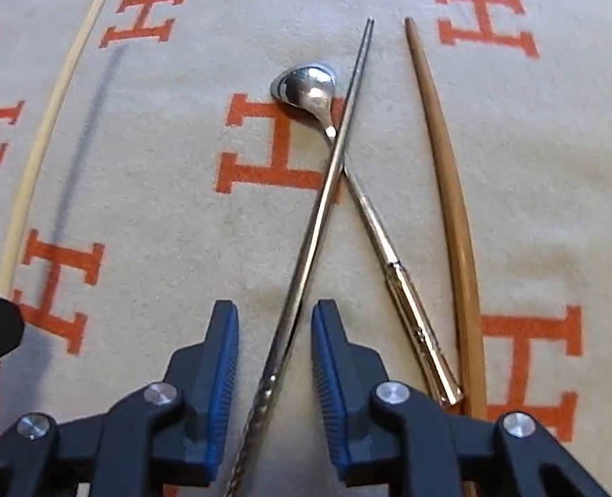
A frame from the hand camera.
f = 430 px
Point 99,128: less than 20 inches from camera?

yes

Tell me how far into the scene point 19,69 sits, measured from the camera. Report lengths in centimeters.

About 19.7 centimeters.

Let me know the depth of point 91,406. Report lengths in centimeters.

13.3 centimeters.

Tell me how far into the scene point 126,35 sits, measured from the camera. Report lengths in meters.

About 0.188 meters.

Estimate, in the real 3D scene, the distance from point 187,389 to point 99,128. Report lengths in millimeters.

My estimate is 137 millimeters.

